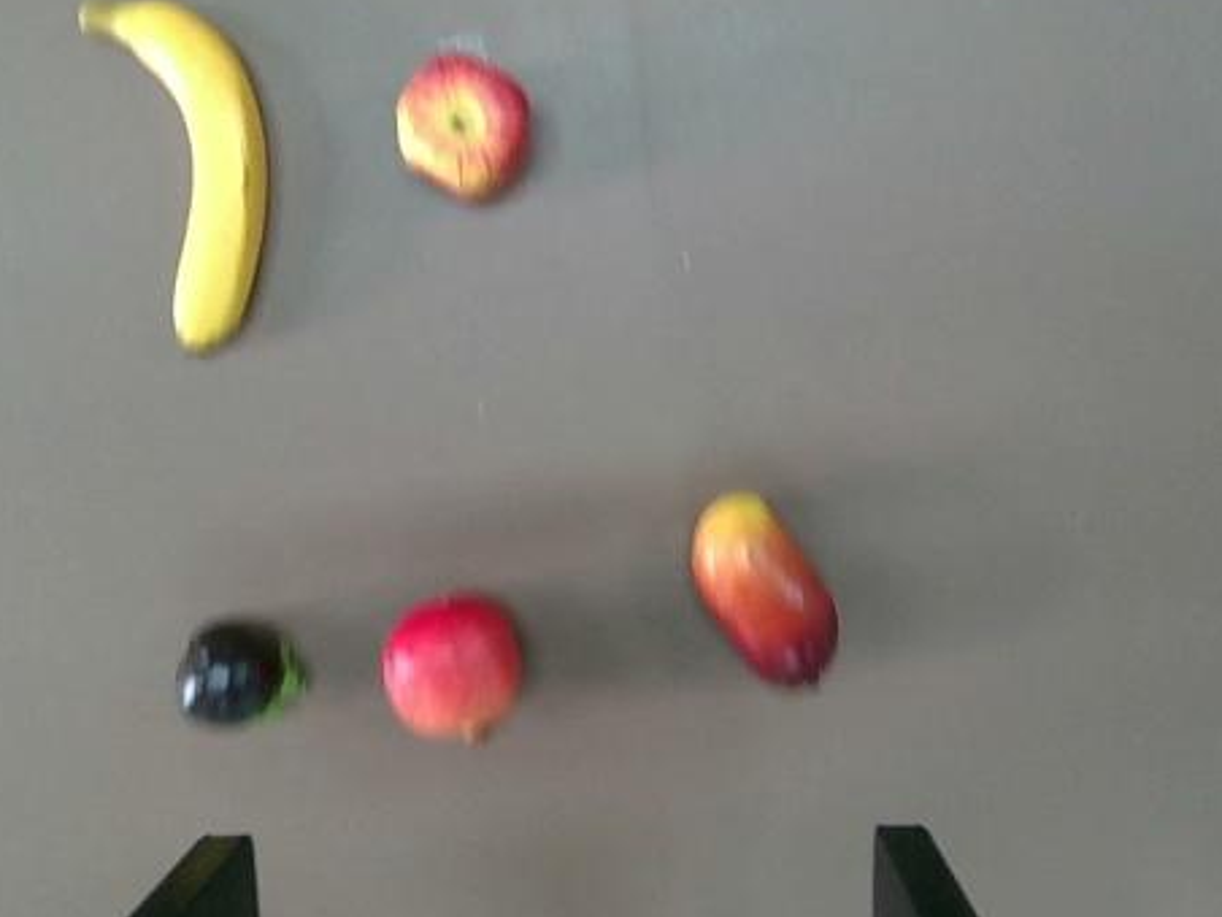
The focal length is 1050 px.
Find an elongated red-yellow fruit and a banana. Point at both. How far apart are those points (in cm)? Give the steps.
Elongated red-yellow fruit: pixel (758, 582), depth ≈ 58.8 cm
Banana: pixel (187, 55), depth ≈ 54.8 cm
Gap across the image ≈ 41.5 cm
Depth gap = 58.8 - 54.8 = 4.0 cm
Straight-line distance = √(gap across the image² + depth gap²) = √(41.5² + 4.0²) = 41.7 cm
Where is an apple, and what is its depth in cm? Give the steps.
Position in the image: (463, 123)
Opposite edges: (407, 89), (524, 162)
Size in the image = √((524 - 407)² + (162 - 89)²) = 138 px
Actual size ≈ 6.9 cm
Depth = focal length × actual size / size in the image = 1050 × 6.9 / 138 = 52.5 cm
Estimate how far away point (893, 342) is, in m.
0.611
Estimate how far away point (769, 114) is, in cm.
58.3
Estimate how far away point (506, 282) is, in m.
0.601
